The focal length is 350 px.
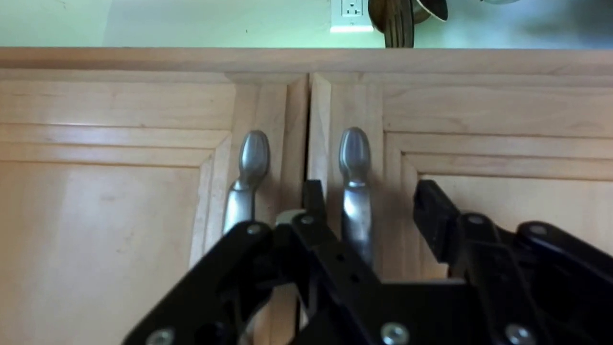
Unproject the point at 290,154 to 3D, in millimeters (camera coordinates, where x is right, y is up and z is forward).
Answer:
(-10, 10, 185)

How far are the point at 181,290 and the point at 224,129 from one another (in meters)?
0.116

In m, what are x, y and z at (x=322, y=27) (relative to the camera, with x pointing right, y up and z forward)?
(0.023, 0.244, 0.589)

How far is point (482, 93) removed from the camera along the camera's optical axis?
19.0 cm

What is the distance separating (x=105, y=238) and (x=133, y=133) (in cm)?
5.9

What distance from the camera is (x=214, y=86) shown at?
7.76 inches

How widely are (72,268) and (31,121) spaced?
0.089m

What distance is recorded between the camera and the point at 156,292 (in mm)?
181

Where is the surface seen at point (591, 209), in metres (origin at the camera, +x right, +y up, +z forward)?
(0.140, -0.018, 0.174)

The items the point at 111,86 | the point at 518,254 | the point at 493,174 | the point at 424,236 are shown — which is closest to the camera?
the point at 518,254

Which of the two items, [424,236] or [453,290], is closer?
[453,290]

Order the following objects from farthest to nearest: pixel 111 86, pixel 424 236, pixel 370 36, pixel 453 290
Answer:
1. pixel 370 36
2. pixel 111 86
3. pixel 424 236
4. pixel 453 290

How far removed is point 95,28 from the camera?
59.5 centimetres

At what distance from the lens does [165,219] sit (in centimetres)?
19.0

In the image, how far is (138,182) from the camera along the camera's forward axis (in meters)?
0.195

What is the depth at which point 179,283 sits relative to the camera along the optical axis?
92 mm

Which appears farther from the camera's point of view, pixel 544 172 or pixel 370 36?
pixel 370 36

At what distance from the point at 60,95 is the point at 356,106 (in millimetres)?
170

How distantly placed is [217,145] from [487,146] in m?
0.143

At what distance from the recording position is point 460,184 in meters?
0.179

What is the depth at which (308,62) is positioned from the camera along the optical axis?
0.217 m

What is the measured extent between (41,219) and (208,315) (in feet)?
0.550
